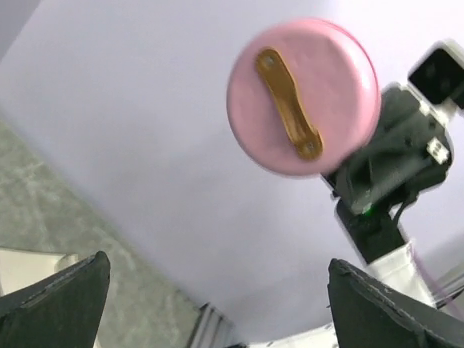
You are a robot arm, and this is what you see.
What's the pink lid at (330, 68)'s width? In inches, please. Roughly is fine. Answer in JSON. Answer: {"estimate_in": 4}
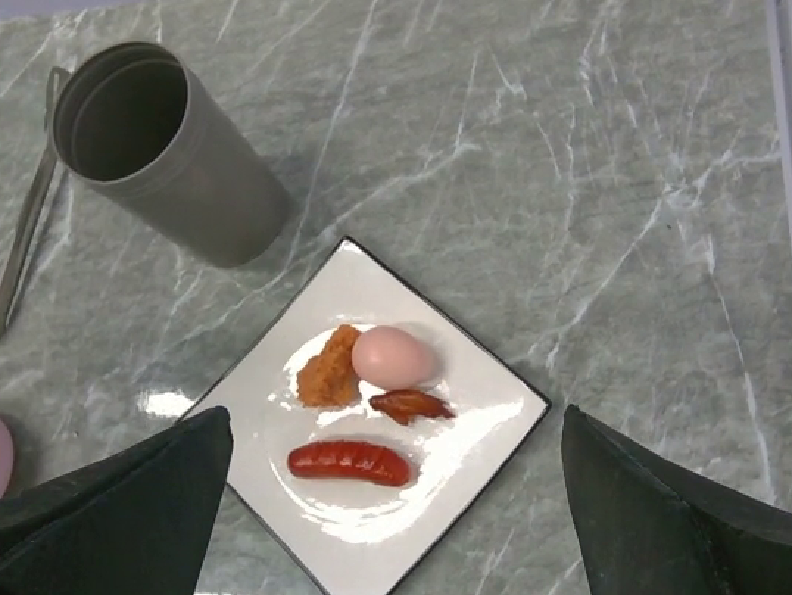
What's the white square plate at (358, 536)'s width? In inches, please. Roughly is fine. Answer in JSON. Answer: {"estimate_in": 8}
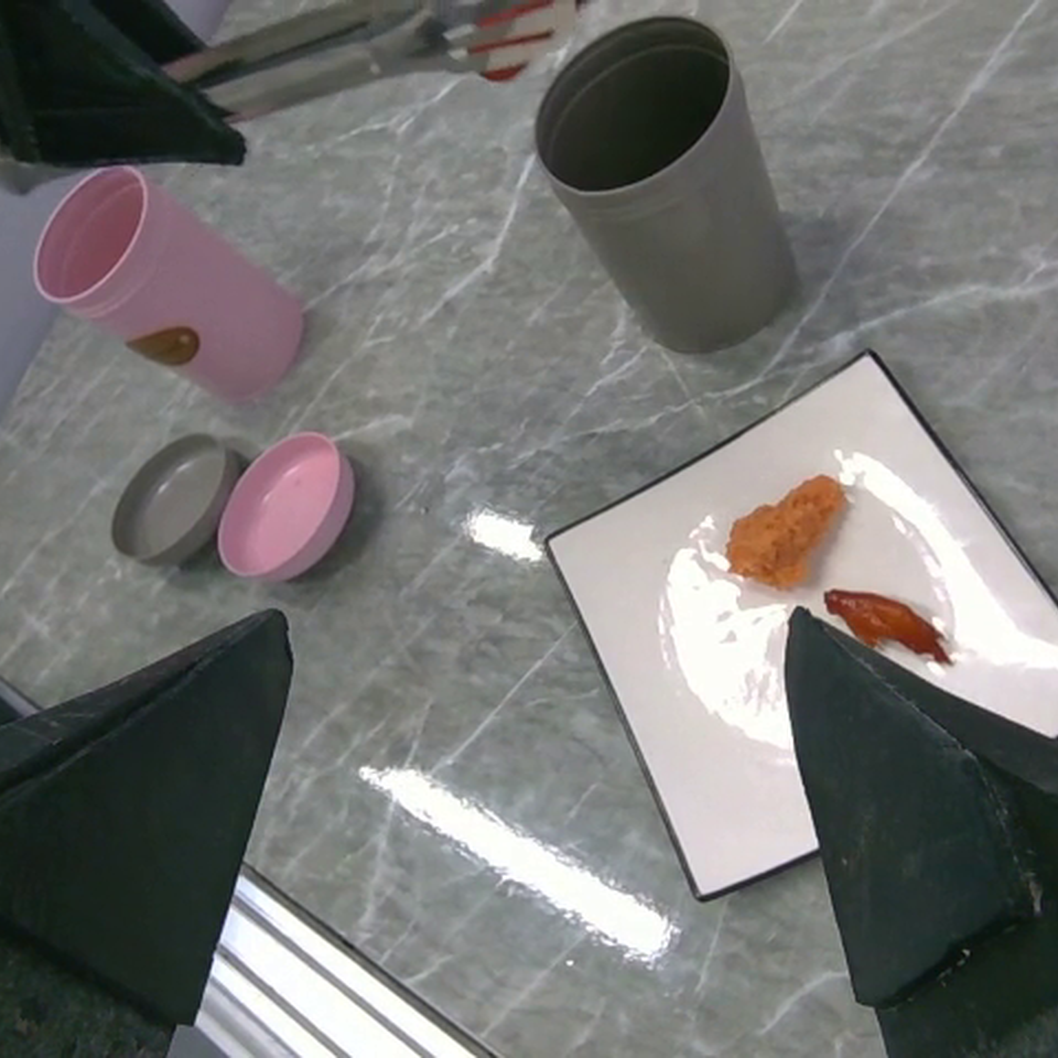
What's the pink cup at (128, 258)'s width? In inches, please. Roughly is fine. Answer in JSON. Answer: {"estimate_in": 4}
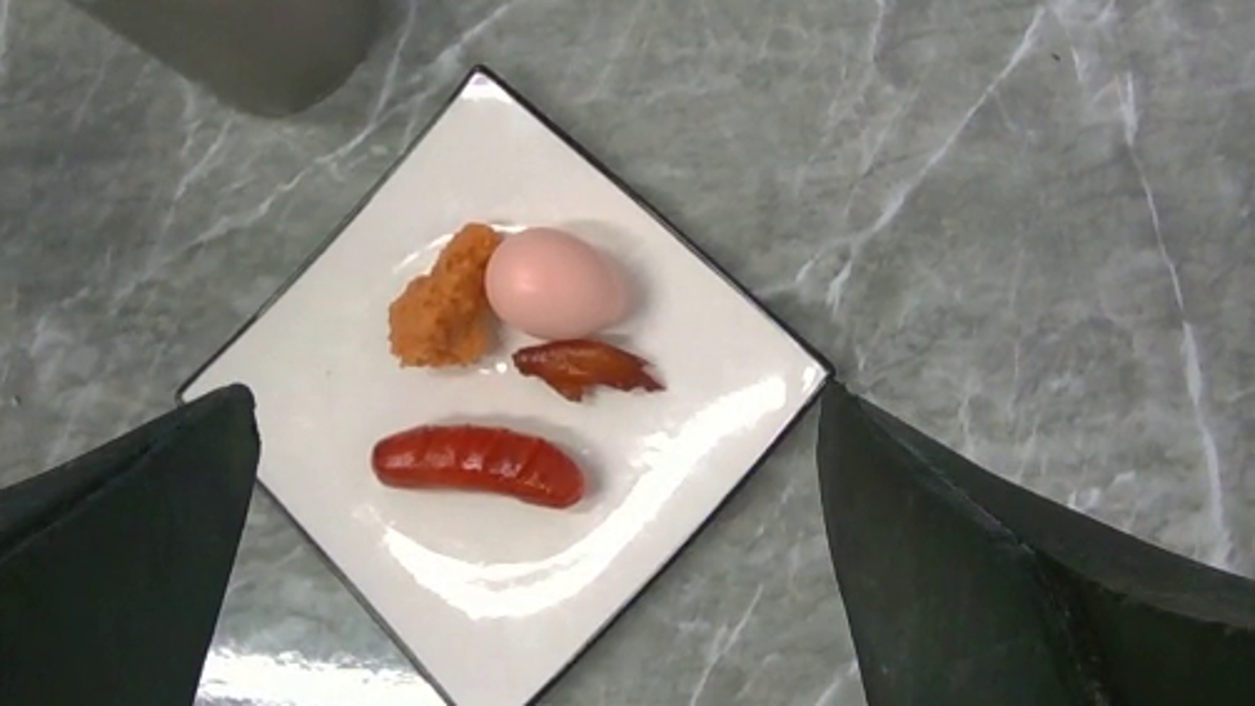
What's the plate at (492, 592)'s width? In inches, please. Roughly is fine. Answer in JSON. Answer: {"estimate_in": 8}
